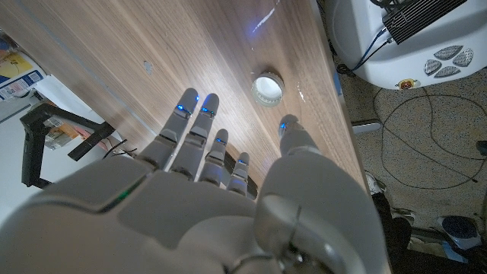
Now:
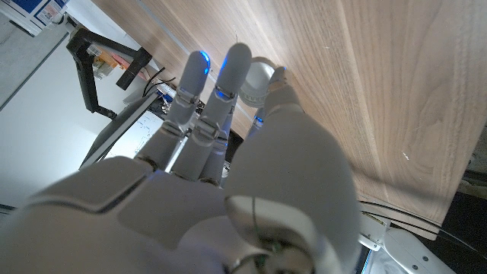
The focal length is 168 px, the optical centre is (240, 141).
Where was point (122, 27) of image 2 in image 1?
[88, 104]
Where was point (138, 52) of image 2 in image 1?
[101, 125]
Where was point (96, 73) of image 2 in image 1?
[49, 144]
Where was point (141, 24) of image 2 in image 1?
[107, 104]
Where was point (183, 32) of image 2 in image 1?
[144, 112]
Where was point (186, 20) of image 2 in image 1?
[146, 104]
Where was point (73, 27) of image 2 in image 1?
[37, 100]
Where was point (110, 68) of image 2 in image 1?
[69, 138]
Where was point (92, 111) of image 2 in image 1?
[28, 185]
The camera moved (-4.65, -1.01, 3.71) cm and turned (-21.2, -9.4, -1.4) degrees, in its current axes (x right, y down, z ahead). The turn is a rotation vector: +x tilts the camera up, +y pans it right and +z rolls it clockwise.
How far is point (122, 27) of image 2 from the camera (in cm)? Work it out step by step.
In image 1: (88, 104)
Lens distortion: small, but non-square pixels can throw off triangulation
Estimated depth ≈ 52.7 cm
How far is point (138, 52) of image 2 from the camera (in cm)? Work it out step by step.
In image 1: (101, 125)
Lens distortion: small, but non-square pixels can throw off triangulation
Estimated depth ≈ 62.6 cm
